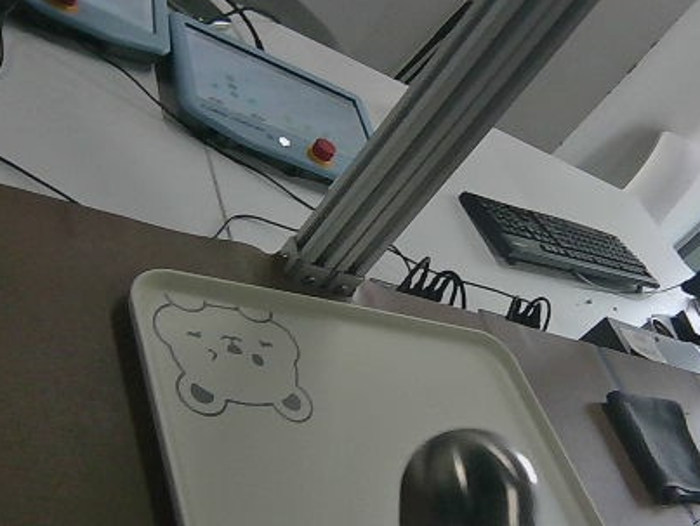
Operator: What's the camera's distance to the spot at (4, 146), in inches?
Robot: 27.2
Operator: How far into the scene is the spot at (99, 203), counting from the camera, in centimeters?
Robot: 69.4
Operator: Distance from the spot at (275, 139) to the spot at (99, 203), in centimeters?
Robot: 27.6
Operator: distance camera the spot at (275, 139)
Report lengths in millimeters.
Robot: 924
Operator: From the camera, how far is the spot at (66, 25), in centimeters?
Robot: 85.8
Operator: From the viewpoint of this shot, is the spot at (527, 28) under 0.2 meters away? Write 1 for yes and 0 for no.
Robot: 0
